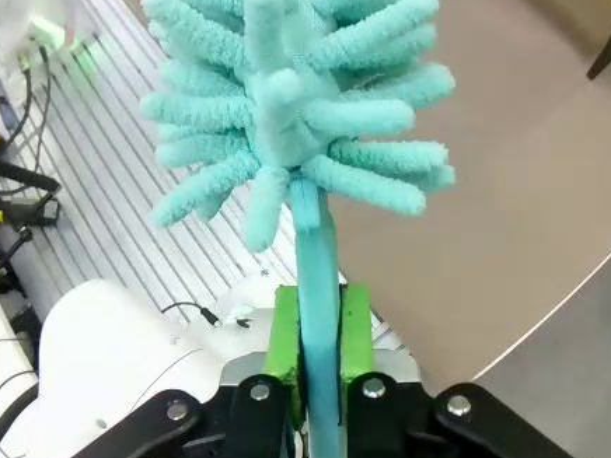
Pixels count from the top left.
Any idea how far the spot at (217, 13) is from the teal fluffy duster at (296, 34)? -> approx. 0.8 inches
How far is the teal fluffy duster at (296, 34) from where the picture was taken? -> approx. 3.8 inches
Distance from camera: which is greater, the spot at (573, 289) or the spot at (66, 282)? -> the spot at (66, 282)
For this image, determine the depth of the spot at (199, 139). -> approx. 4.6 inches
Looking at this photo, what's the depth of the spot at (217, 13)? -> approx. 4.0 inches
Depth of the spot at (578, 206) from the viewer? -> approx. 21.5 inches
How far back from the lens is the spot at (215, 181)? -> approx. 4.6 inches
